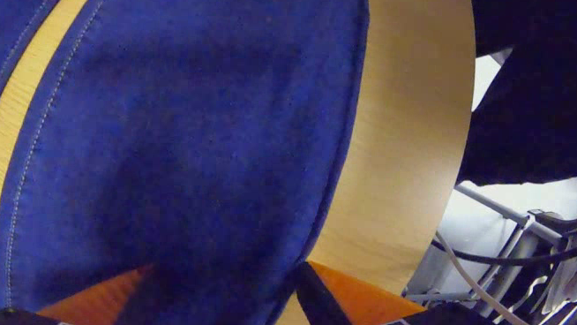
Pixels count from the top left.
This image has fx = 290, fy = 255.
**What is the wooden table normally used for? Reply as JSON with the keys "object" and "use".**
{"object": "wooden table", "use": "holding things on a flat surface"}

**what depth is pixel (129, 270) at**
12.6 cm or so.

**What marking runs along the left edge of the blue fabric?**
a line of pale stitching

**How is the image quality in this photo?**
The photo looks somewhat grainy and soft, with little fine detail.

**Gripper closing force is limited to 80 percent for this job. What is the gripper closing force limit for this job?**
The gripper closing force is limited to 80 percent.

